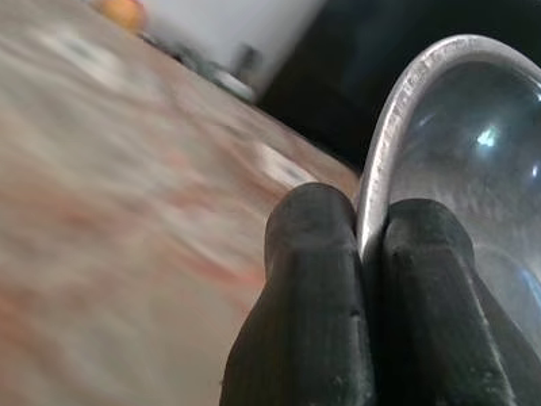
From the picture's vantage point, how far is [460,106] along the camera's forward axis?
15.6cm

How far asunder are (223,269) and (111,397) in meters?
0.16

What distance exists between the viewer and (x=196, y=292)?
380mm

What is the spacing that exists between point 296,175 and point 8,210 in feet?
1.31

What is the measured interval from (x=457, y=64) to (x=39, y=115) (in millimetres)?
397

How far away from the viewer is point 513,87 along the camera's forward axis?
0.536 ft

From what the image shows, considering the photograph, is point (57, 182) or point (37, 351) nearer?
point (37, 351)

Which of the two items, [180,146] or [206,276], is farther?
[180,146]

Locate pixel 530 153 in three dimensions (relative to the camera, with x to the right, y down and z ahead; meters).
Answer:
(0.091, -0.017, 0.185)

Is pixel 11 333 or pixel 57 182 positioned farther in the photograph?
pixel 57 182

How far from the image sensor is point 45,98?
0.49 metres

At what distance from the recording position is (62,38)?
2.048 feet

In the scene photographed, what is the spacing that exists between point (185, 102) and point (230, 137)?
0.230 feet

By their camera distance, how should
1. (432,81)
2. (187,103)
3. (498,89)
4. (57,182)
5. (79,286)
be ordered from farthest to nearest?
1. (187,103)
2. (57,182)
3. (79,286)
4. (498,89)
5. (432,81)

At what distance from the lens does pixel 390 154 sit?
9.7 centimetres

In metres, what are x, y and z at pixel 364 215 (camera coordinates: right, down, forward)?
(0.016, 0.002, 0.090)

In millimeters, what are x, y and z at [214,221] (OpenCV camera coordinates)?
(-46, 16, 473)

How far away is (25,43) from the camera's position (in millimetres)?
555

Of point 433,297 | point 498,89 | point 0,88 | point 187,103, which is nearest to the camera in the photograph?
point 433,297

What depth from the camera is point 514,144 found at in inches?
7.06

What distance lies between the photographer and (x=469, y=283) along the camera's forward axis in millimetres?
69

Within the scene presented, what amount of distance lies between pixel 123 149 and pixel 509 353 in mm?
458

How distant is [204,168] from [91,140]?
0.391 ft
